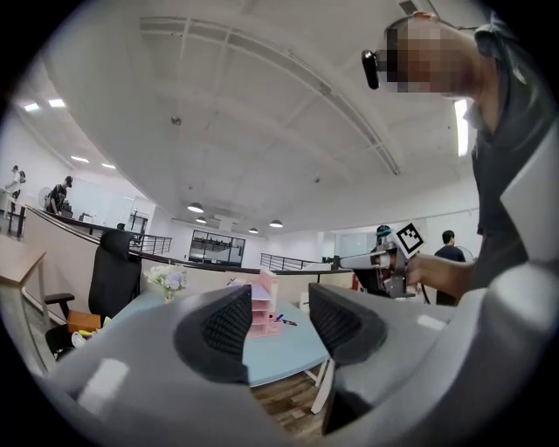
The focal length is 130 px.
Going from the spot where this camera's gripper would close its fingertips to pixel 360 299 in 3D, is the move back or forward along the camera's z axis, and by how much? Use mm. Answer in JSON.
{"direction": "back", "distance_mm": 55}

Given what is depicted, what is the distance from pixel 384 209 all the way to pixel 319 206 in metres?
2.298

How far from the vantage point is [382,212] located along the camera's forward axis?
120.00 inches

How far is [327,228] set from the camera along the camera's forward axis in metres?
4.470

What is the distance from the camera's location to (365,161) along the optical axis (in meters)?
2.891

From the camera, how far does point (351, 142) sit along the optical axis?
2.468 metres

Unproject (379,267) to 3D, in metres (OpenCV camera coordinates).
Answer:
(0.206, 0.099, 0.226)

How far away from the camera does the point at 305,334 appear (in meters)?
0.594

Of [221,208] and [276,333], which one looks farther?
[221,208]

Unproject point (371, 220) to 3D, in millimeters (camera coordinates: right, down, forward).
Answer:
(2570, 10, 3272)

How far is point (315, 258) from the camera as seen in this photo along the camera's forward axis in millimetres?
5072

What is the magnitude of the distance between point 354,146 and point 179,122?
3488mm

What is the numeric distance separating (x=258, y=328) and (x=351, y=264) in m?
0.691

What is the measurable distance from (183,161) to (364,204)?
5584mm

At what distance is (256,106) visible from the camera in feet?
6.460

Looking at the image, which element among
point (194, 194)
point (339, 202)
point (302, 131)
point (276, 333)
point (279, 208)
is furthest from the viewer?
point (279, 208)

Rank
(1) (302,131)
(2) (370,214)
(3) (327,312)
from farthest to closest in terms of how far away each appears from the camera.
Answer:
(2) (370,214)
(1) (302,131)
(3) (327,312)

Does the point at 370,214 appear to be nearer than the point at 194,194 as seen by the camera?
Yes

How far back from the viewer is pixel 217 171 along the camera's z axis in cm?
381.2

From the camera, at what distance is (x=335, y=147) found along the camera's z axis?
8.820 feet

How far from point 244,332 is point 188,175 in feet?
17.009

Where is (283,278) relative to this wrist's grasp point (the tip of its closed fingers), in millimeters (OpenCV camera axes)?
(19, 550, 1180)

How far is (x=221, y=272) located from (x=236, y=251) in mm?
6207

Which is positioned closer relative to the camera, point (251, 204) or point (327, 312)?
point (327, 312)

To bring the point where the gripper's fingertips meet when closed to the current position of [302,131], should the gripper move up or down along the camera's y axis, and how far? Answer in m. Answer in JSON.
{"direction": "up", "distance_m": 1.932}

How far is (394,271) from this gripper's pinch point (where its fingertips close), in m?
0.268

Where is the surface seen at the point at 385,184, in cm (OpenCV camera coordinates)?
(292.4, -99.2, 301.5)
